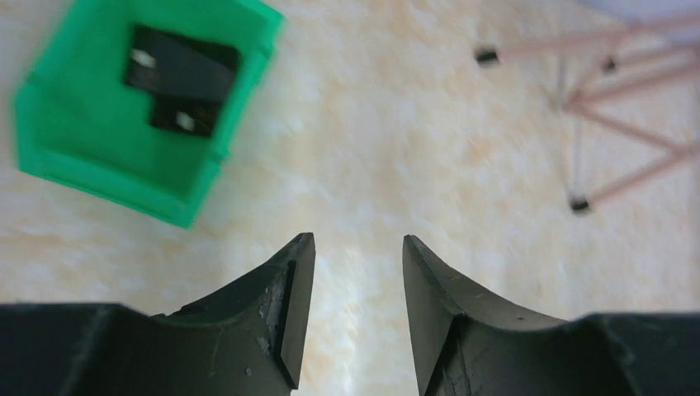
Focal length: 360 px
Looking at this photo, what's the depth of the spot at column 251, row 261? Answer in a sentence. The depth is 33.3 centimetres.
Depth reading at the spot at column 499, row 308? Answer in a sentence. That's 7.4 centimetres.
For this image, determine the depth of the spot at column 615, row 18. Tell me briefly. Looks like 55.9 centimetres.
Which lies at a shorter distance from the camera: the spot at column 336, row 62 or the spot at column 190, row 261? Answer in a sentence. The closer one is the spot at column 190, row 261.
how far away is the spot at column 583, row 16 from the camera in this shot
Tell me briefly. Looks like 53.2 centimetres.
